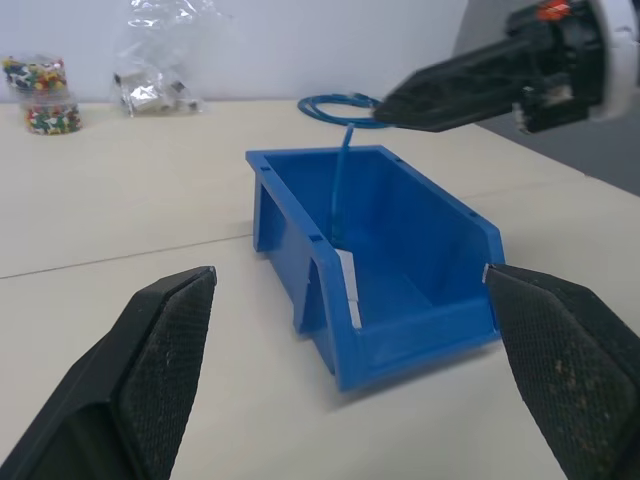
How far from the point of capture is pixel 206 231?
0.329 metres

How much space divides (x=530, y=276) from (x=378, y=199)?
0.254m

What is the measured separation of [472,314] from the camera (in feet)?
0.732

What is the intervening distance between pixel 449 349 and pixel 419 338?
20mm

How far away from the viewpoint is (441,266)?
27.6cm

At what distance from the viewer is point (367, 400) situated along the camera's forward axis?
21.6 cm

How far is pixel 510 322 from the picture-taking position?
0.089 meters

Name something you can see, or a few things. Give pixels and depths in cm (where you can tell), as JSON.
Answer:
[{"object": "cable", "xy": [336, 190]}, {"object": "bin", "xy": [400, 330], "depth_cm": 20.6}, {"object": "coupler", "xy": [349, 287]}]

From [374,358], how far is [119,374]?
0.514ft

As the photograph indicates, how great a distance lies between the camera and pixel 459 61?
185 millimetres

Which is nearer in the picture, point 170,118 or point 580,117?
point 580,117

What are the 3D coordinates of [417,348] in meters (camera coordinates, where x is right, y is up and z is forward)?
(0.052, -0.057, 0.209)

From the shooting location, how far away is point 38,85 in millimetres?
427

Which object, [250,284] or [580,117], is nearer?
[580,117]

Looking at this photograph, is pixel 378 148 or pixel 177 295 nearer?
pixel 177 295

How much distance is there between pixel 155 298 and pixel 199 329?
0.056ft

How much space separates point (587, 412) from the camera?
6.4 cm

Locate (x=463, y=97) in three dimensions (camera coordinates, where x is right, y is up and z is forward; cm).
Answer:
(6.9, 7.0, 18.9)
